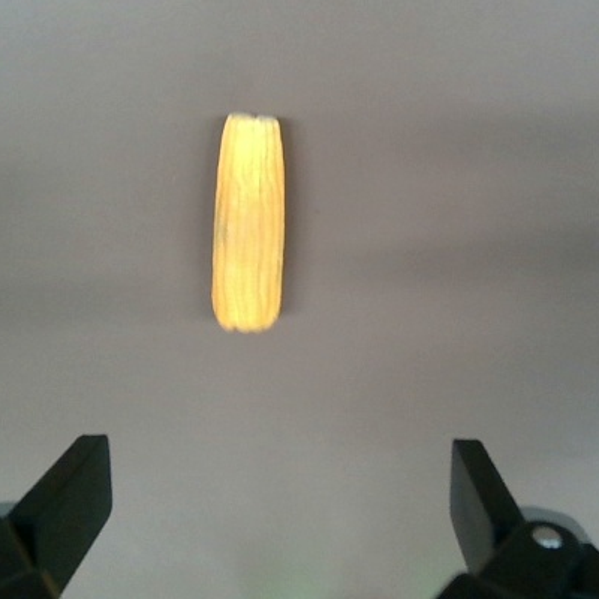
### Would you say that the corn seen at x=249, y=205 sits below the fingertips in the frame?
no

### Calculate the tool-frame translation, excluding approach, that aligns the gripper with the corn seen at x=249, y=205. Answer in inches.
1.4 in left; 2.3 in up

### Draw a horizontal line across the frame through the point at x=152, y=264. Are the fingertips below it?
yes

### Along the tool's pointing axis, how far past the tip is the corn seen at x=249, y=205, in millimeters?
roughly 230 mm

